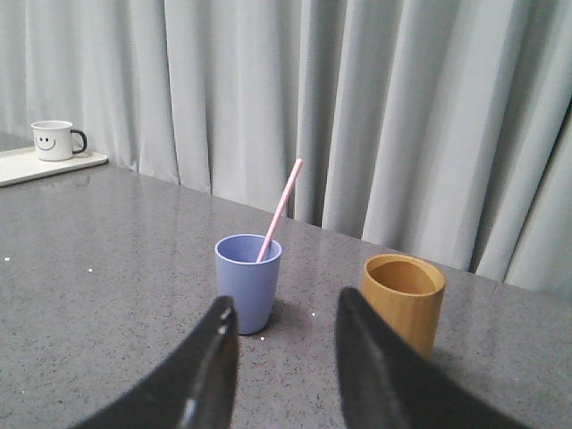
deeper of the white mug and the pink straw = white mug
